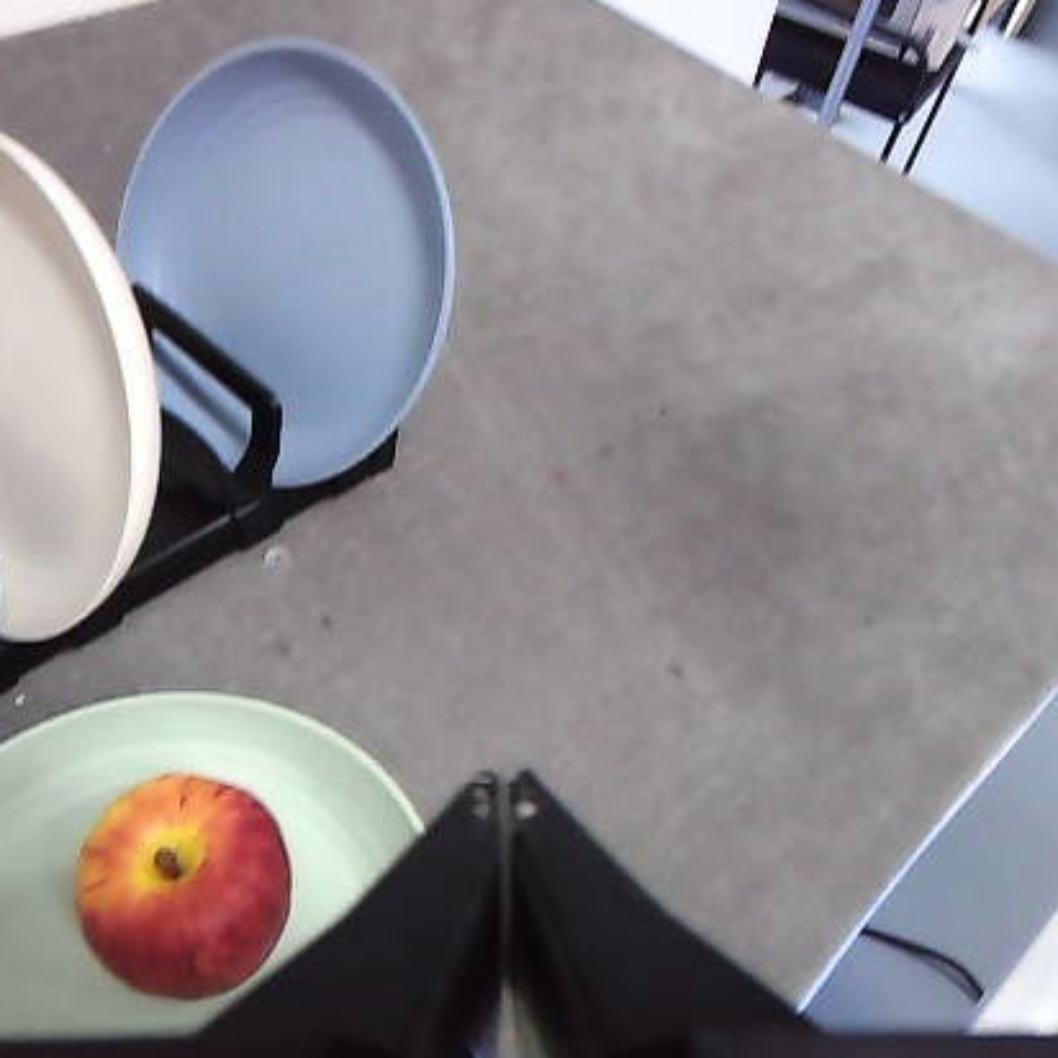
> Suppose the image were accidentally flipped left-to-right. On which side of centre would the apple then be, right or left?
right
> If the photo were flipped vertically, which side would the apple be on, left or right?
left
